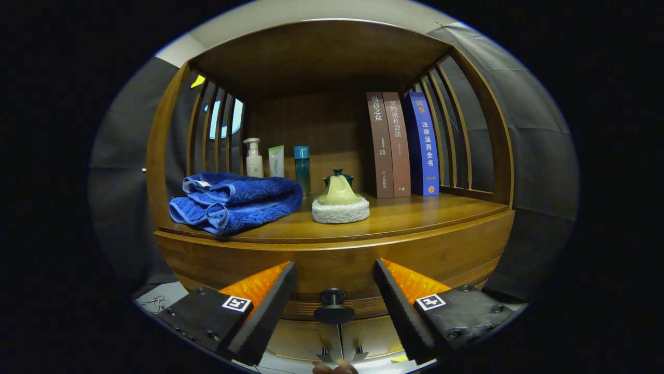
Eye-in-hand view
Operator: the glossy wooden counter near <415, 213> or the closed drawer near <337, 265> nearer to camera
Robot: The closed drawer.
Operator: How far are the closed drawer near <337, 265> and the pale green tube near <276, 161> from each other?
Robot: 0.36 meters.
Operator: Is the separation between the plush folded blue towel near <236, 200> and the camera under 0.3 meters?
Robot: Yes.
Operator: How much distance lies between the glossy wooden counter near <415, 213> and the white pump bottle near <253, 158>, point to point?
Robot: 0.40 meters.
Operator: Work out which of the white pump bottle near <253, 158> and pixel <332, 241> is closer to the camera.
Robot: Pixel <332, 241>.
